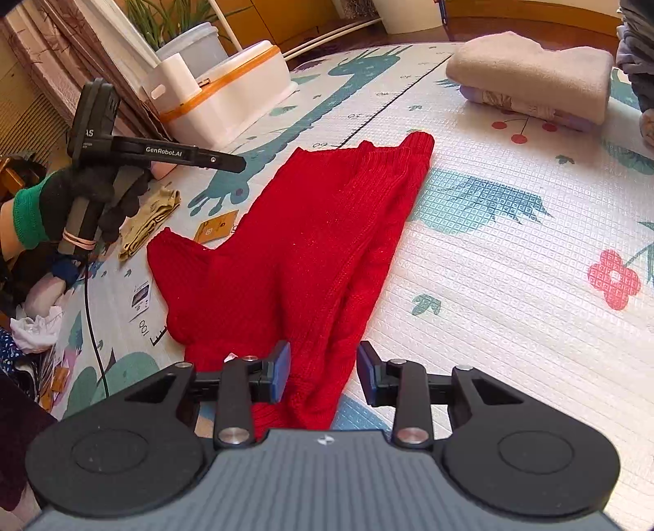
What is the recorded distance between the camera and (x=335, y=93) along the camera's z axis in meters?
0.638

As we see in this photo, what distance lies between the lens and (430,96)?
18.10 inches

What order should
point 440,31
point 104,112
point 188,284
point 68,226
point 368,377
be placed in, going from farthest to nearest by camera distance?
1. point 440,31
2. point 188,284
3. point 68,226
4. point 104,112
5. point 368,377

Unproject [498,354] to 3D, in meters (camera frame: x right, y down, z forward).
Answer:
(0.129, 0.058, 0.192)

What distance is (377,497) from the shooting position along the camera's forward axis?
0.128 feet

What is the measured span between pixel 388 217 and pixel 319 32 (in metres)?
1.722

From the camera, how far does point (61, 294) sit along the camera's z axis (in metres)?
0.678

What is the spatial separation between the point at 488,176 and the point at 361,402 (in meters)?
0.274

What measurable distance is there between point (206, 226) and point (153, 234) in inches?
7.39

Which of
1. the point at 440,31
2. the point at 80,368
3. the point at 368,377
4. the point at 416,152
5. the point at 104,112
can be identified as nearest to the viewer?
the point at 368,377

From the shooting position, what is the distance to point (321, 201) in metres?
0.363

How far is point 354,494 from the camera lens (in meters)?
0.040

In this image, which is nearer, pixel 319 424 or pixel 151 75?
pixel 319 424

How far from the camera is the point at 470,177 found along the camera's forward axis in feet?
1.005

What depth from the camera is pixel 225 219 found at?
0.459 m

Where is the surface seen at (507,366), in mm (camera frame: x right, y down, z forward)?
(133, 66, 183)

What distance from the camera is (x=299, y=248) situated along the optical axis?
0.960ft

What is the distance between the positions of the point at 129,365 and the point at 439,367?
15.57 inches

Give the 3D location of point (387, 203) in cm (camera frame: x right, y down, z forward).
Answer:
(6.3, -7.1, 29.0)

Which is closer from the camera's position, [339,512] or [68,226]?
[339,512]

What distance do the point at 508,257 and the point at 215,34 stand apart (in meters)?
1.189

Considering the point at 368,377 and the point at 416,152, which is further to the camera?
the point at 416,152

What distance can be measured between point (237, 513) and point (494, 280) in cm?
25.0
